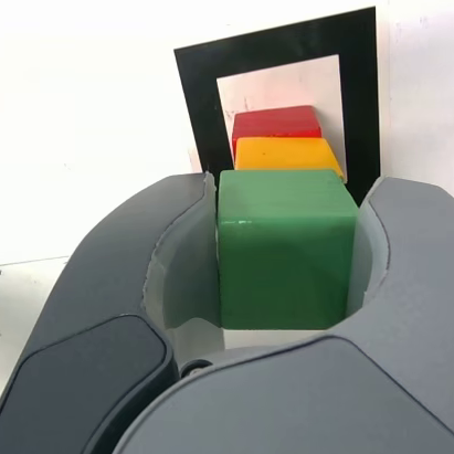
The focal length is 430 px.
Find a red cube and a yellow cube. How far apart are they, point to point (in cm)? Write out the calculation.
Red cube: at (296, 122), depth ≈ 20.3 cm
Yellow cube: at (259, 152), depth ≈ 17.6 cm
Gap in the image plane ≈ 2.8 cm
Depth gap = 20.3 - 17.6 = 2.7 cm
Straight-line distance = √(gap in the image plane² + depth gap²) = √(2.8² + 2.7²) = 3.9 cm
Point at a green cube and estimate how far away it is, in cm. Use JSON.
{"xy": [286, 222], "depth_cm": 11.0}
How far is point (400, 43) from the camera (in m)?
0.205
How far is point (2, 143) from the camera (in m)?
0.244
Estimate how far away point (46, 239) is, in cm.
27.5
